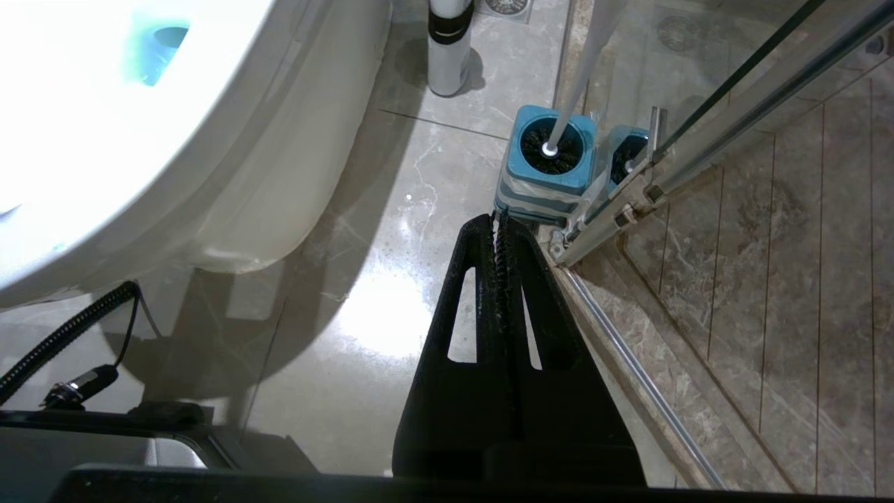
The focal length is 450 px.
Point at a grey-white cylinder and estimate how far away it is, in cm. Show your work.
Pixel: (448, 56)
Edge pixels: (427, 48), (470, 48)
Size in the image = 470 - 427 = 43 px
Actual size: about 6.3 cm
Depth = focal length * actual size / size in the image = 450 * 6.3 / 43 = 65.9 cm
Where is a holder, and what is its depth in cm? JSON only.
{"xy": [552, 151], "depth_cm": 55.8}
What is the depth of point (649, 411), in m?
0.607
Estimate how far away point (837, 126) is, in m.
0.763
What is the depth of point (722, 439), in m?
0.599
